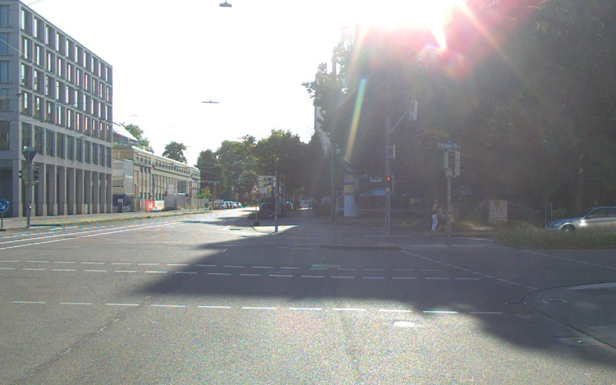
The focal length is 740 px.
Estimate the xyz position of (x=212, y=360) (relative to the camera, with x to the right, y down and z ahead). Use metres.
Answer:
(-0.97, 1.62, 7.45)

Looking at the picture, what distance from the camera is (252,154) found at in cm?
7895

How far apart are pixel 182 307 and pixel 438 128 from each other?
112 feet

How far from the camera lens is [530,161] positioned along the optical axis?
4422cm

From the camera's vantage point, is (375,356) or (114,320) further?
(114,320)

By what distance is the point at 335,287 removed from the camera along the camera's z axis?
46.1 ft

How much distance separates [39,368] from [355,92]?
44.4 metres

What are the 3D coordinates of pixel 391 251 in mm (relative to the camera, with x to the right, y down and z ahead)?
(2604, 1777, 23067)

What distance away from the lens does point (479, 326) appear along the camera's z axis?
999 cm

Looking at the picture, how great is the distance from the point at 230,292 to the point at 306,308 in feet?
7.96

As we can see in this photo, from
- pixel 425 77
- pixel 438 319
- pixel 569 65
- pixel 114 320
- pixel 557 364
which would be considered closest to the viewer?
pixel 557 364

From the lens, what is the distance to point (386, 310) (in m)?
11.3

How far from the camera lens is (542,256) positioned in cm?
2125

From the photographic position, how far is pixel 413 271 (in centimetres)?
1770

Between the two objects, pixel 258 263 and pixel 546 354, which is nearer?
pixel 546 354

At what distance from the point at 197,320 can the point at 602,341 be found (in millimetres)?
5219

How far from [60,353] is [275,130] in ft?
240

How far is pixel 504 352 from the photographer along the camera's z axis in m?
8.09

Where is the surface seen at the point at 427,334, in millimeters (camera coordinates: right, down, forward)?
(1509, 1718, 9278)

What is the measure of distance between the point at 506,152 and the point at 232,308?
37.2 m

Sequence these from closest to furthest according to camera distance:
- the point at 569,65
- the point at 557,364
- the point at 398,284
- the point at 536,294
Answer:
the point at 557,364, the point at 536,294, the point at 398,284, the point at 569,65

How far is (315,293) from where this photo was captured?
1320 centimetres

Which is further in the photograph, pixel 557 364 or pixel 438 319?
pixel 438 319
